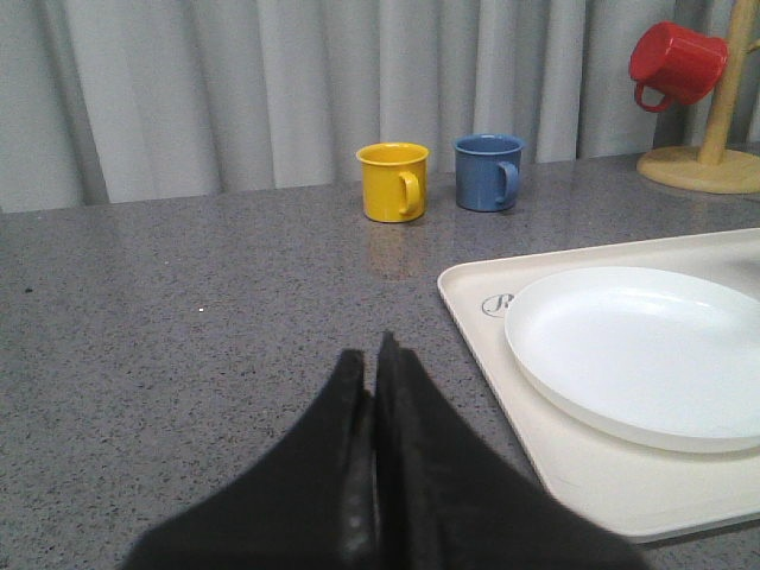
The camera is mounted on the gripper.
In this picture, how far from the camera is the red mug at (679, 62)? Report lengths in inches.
24.3 in.
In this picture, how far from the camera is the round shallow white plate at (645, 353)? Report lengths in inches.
15.2 in.
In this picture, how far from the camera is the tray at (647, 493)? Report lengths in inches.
11.4 in.
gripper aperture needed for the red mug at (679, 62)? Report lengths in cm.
9.4 cm.
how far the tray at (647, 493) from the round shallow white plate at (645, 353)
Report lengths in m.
0.119 m.
